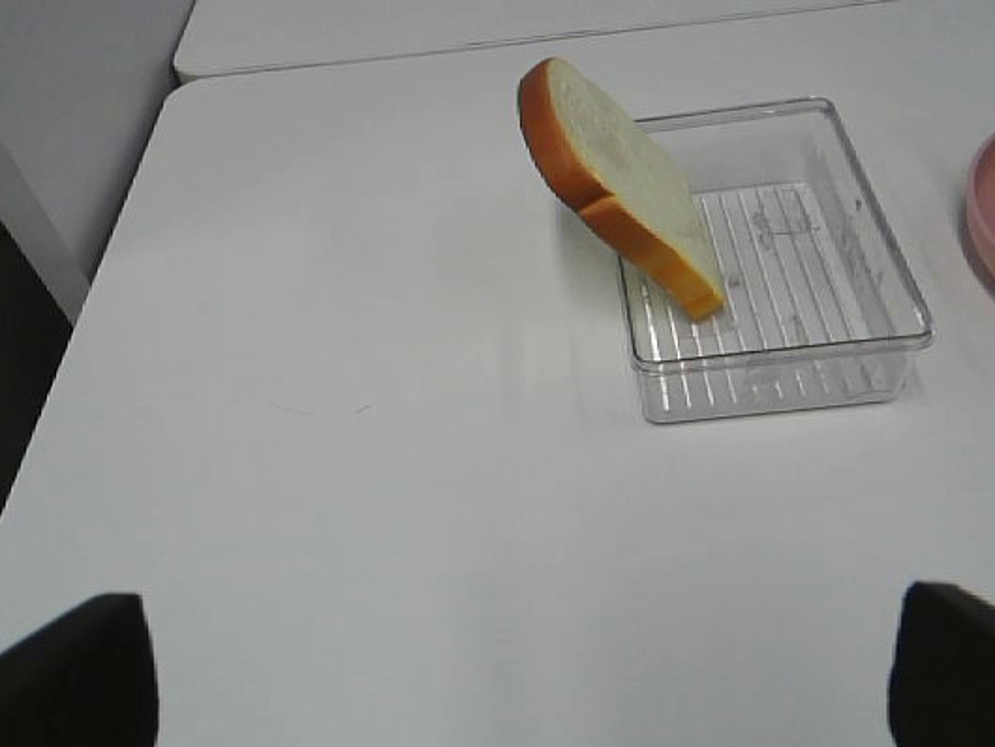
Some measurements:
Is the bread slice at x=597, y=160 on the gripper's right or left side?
Right!

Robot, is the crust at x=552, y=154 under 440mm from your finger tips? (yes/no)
yes

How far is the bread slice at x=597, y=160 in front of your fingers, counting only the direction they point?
Around 344mm forward.

